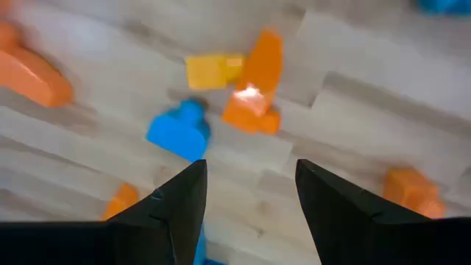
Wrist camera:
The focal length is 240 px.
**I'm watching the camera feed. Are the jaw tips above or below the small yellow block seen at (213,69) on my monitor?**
Below.

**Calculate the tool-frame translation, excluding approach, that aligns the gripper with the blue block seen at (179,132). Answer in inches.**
2.7 in to the left; 1.4 in down.

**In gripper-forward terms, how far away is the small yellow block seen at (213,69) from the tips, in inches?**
5.5 in.

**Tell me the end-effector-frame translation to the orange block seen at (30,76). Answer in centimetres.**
22.8 cm to the left; 2.1 cm up; 16.1 cm forward.

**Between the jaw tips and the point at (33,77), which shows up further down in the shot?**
The jaw tips.

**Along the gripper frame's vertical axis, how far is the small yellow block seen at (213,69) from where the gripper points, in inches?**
1.2 in up.

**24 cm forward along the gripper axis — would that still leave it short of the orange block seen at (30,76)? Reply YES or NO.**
NO.

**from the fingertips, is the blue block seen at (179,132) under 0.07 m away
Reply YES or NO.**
NO.

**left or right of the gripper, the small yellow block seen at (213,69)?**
Left.

